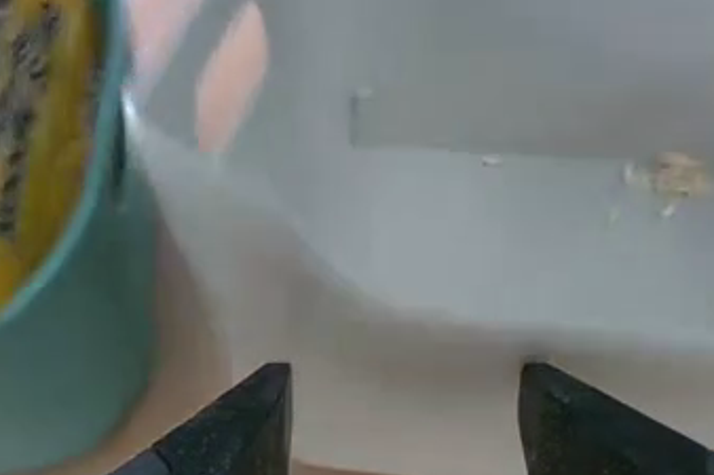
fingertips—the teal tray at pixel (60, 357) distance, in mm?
roughly 75 mm
